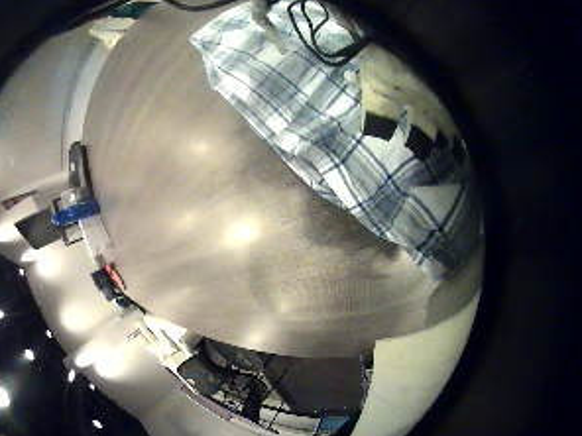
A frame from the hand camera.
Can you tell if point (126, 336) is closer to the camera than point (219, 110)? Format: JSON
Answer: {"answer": false}
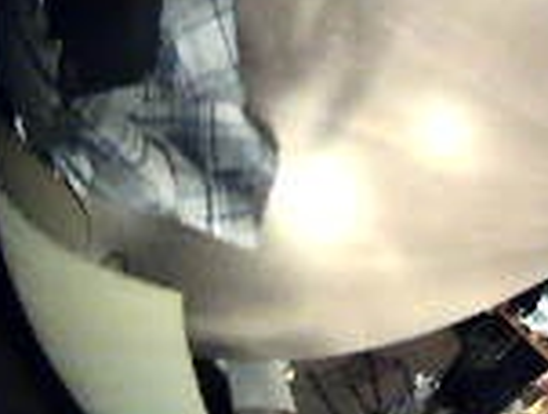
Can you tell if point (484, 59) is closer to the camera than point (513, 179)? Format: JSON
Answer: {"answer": true}
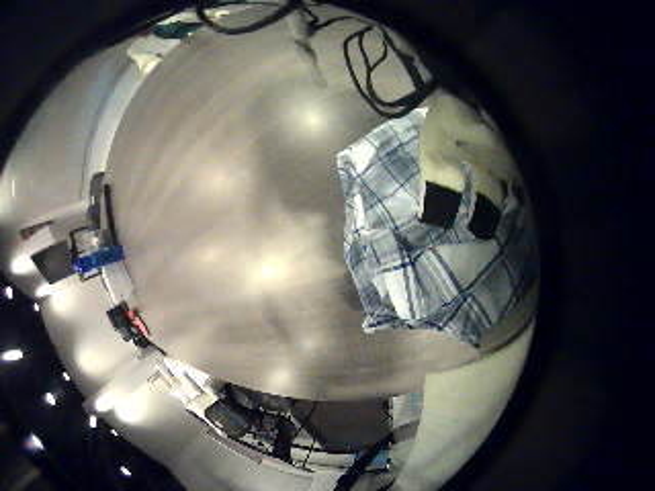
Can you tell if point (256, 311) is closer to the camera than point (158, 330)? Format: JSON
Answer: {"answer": true}
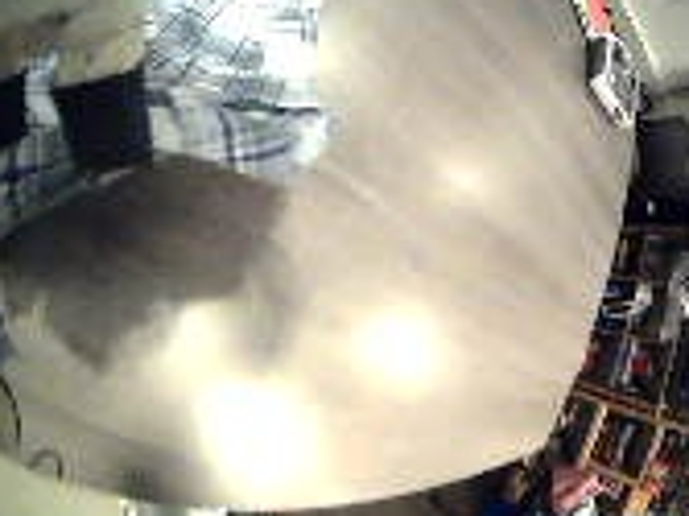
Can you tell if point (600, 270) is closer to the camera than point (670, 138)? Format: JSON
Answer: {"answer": true}
